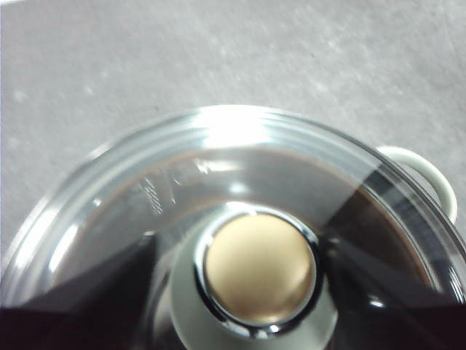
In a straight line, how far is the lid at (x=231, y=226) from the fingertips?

1.3 cm

